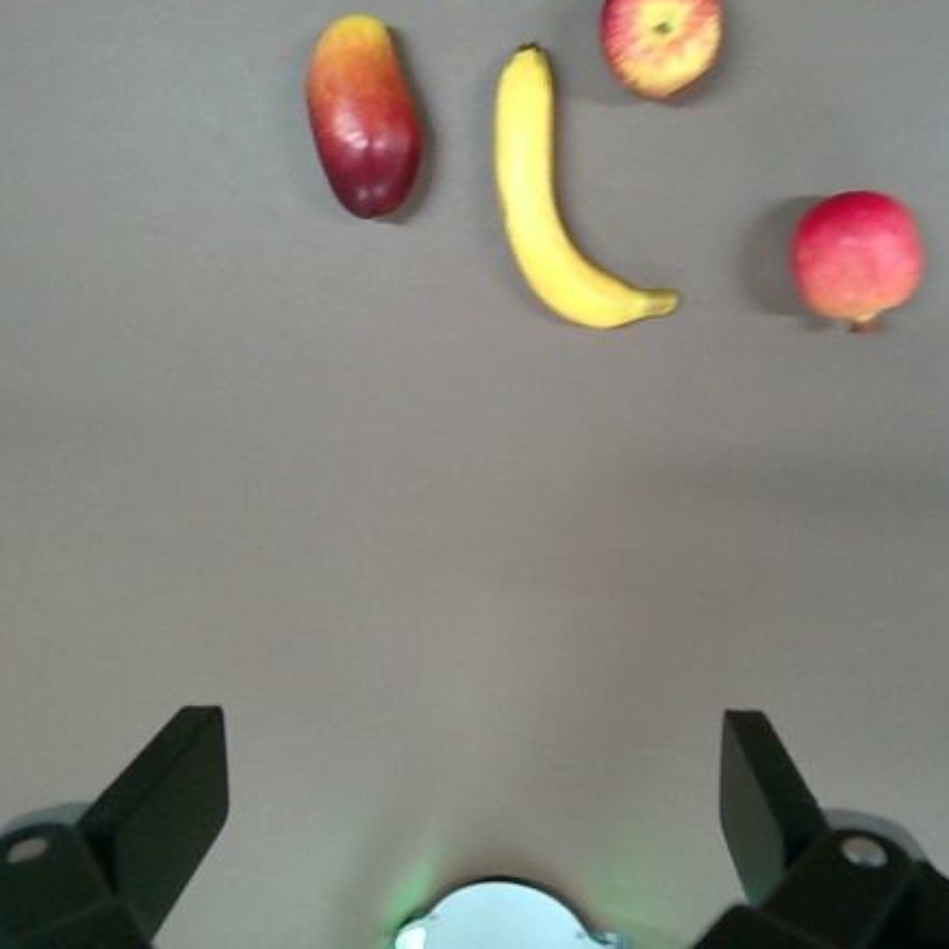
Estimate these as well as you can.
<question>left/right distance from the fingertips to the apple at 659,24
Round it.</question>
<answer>Right 9 cm</answer>
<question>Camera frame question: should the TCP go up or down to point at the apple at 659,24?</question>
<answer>Up</answer>
